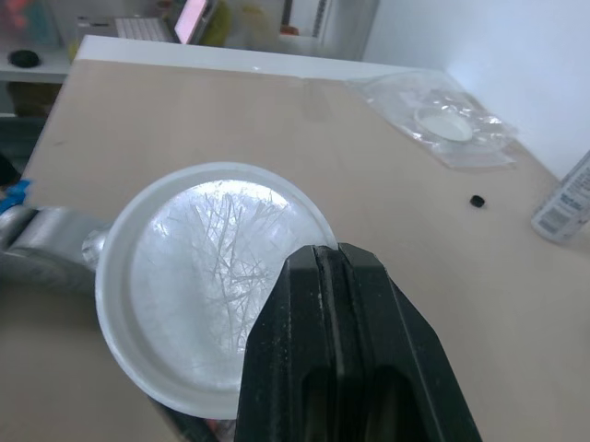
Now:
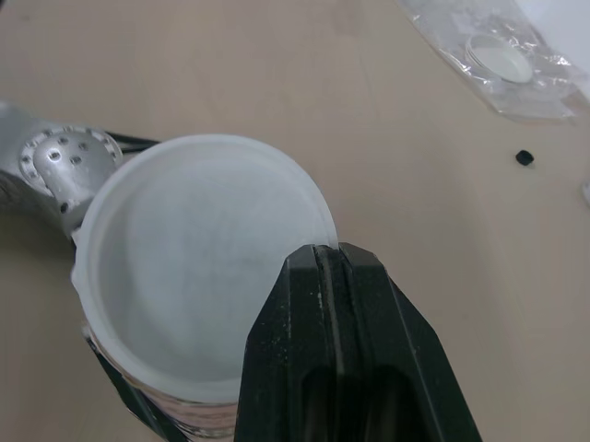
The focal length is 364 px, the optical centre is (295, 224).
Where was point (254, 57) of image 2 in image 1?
[244, 150]
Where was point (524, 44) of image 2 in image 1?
[462, 110]
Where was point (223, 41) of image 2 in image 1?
[217, 141]
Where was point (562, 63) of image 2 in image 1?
[495, 122]
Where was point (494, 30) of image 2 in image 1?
[436, 102]
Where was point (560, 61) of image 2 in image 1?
[492, 120]
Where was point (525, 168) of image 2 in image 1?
[479, 209]
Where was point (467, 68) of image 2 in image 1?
[419, 135]
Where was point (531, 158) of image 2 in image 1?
[483, 201]
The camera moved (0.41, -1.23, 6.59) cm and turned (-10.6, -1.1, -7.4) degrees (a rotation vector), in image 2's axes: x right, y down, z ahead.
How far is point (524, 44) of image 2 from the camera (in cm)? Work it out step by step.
Match in image 1: (462, 110)
Lens distortion: small
Without the rotation = (462, 110) rotated by (10.6, 1.1, 7.4) degrees = (502, 55)
Parallax in x = 502 - 524 = -22 px
Pixels from centre = 502 - 295 = 207 px
Depth = (focal length * move right - pixels from centre * move ahead) / parallax = (364 * 0.41 - 207 * 6.59) / (-22) = (149.24 - 1364.13) / (-22) = -1214.89 / (-22) = 55.2 cm
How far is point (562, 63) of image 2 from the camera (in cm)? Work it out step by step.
Match in image 1: (495, 122)
Lens distortion: small
Without the rotation = (495, 122) rotated by (10.6, 1.1, 7.4) degrees = (535, 73)
Parallax in x = 535 - 562 = -27 px
Pixels from centre = 535 - 295 = 240 px
Depth = (focal length * move right - pixels from centre * move ahead) / parallax = (364 * 0.41 - 240 * 6.59) / (-27) = (149.24 - 1581.6) / (-27) = -1432.36 / (-27) = 53.1 cm
